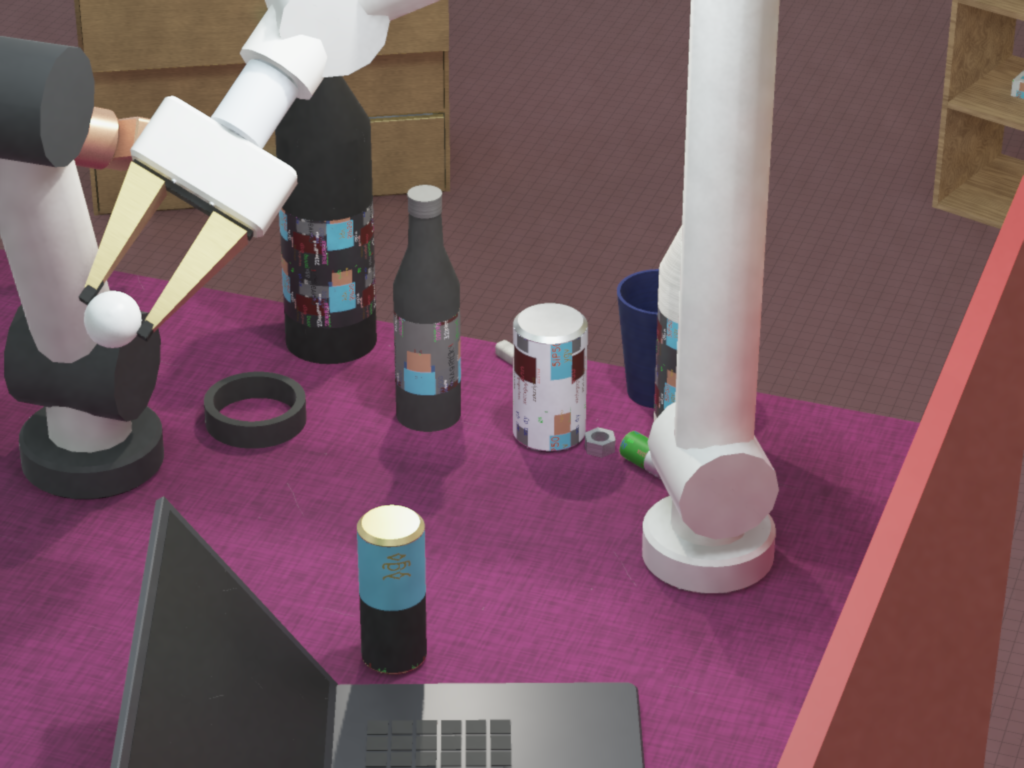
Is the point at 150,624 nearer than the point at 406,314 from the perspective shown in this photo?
Yes

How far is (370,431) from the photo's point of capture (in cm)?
245.0

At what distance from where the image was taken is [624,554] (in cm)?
229.0

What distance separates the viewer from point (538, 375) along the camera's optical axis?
93.51 inches

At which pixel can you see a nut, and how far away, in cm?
(600, 442), 241.1 cm

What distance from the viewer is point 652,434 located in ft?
7.403

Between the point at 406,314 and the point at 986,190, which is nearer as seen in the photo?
the point at 406,314

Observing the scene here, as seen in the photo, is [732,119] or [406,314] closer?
[732,119]

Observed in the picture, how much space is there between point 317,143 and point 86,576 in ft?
1.480

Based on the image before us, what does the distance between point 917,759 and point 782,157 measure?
2.307 m

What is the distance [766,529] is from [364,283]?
489 millimetres

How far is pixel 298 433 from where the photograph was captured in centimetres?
244.6

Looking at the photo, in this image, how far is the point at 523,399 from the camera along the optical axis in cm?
239.8

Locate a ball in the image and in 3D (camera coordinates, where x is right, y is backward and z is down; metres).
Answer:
(112, 319), at (-0.299, -2.006, -0.048)

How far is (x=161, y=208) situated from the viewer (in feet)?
13.591

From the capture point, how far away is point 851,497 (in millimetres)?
2363

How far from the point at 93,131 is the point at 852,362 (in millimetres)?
1599

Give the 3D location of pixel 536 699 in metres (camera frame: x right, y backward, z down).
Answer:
(0.019, -2.107, 0.248)

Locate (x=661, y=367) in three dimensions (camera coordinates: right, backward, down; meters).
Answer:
(0.132, -2.363, -0.015)
